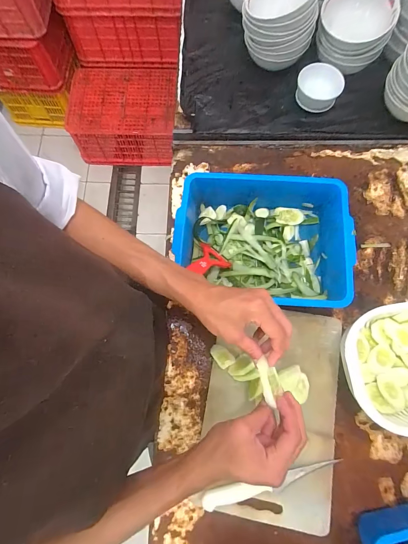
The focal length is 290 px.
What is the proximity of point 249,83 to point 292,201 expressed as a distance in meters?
0.35

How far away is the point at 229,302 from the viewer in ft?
1.16

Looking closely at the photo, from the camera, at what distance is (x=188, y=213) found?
582mm

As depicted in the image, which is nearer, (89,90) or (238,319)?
(238,319)

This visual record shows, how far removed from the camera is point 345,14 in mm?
635

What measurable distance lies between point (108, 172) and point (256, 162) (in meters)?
1.29

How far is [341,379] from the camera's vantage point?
1.744 feet

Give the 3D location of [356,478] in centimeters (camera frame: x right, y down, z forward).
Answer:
(26.3, 35.6, 49.4)

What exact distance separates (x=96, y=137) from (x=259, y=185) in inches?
51.16

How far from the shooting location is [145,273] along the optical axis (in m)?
0.38

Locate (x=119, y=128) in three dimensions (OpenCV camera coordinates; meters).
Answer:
(-0.431, -0.733, 1.463)

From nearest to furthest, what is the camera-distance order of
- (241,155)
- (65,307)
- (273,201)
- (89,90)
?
(65,307) < (273,201) < (241,155) < (89,90)

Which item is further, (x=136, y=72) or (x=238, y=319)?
(x=136, y=72)

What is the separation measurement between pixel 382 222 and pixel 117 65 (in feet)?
5.21

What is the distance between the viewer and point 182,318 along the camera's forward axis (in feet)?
1.88

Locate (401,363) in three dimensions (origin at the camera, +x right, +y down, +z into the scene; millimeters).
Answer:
(344, 160, 500)

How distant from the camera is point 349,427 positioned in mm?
510

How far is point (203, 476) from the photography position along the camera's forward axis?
31.5cm

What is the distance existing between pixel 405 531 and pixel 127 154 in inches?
68.42

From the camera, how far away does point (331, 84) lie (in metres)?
0.62

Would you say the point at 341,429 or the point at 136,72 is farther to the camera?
the point at 136,72

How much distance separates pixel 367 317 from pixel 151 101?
153.0 cm

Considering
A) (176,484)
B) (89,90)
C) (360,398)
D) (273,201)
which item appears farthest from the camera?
(89,90)
